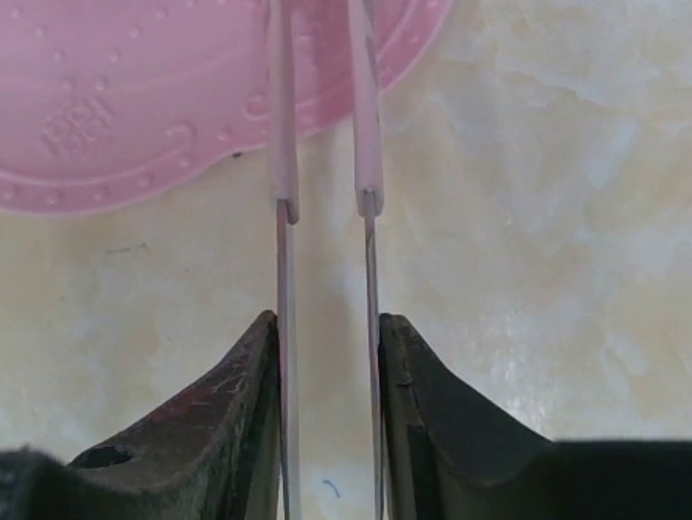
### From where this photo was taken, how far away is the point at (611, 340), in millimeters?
203

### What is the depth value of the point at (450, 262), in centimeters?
20.5

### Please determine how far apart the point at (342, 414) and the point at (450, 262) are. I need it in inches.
2.2

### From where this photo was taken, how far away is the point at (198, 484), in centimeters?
6.3

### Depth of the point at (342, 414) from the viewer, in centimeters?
20.3

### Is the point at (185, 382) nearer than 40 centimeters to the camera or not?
yes

